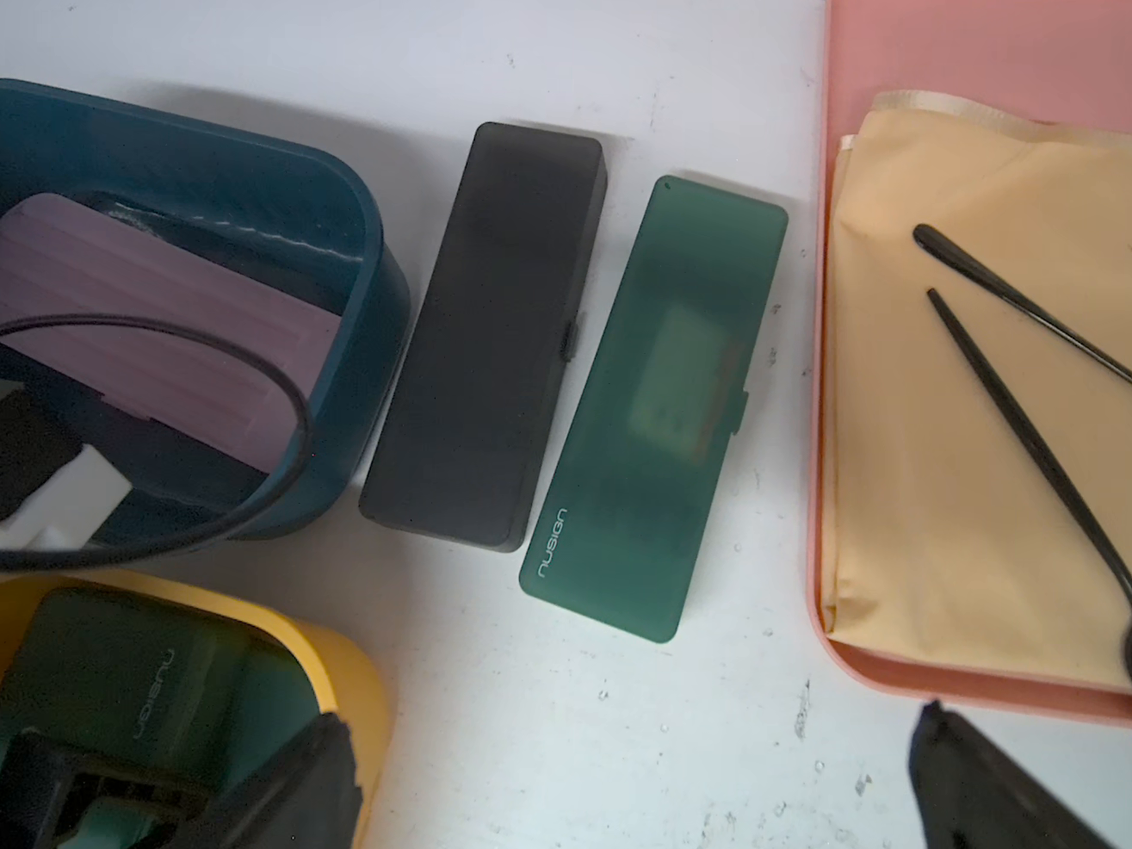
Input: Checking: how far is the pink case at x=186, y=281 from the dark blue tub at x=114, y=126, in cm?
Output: 7.4
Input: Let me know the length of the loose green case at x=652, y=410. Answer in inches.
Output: 7.7
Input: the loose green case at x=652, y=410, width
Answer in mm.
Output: 69
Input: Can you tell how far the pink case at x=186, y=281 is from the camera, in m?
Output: 0.281
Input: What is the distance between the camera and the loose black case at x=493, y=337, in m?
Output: 0.268
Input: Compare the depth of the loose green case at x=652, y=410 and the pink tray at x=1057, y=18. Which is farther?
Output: pink tray
